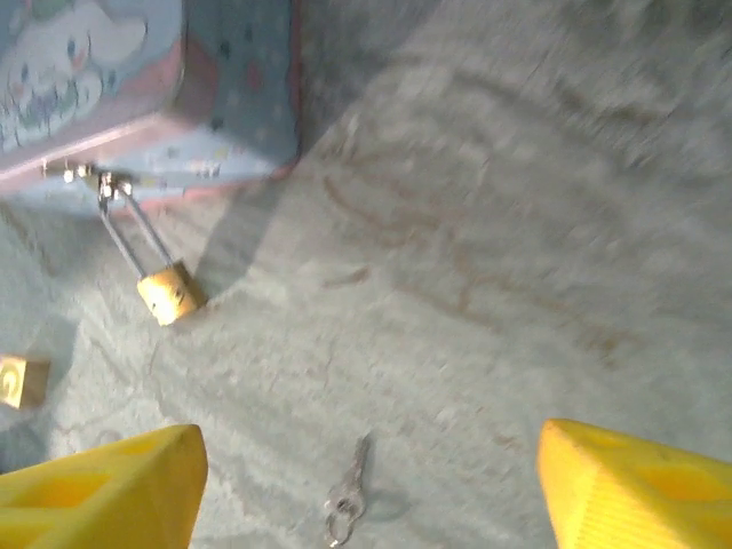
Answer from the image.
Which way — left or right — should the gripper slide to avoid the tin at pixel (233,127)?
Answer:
right
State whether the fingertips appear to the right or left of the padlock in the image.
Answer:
right
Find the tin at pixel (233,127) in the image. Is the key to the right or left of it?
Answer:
right
